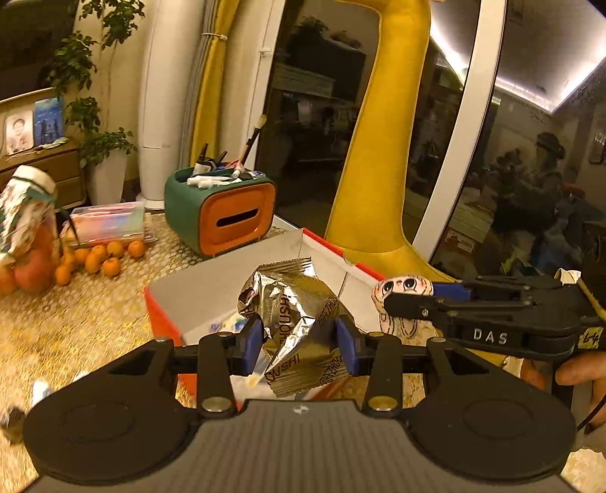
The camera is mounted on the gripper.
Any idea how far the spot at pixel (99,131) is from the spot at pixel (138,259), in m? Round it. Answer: Somewhere around 1.37 metres.
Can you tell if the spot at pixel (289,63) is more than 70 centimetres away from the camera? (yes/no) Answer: yes
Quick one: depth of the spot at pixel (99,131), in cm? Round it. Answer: Depth: 125 centimetres.
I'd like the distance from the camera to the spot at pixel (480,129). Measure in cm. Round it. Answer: Approximately 81 centimetres.
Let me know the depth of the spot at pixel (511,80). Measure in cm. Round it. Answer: 68 centimetres.
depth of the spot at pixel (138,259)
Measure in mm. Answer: Looks like 486 millimetres.
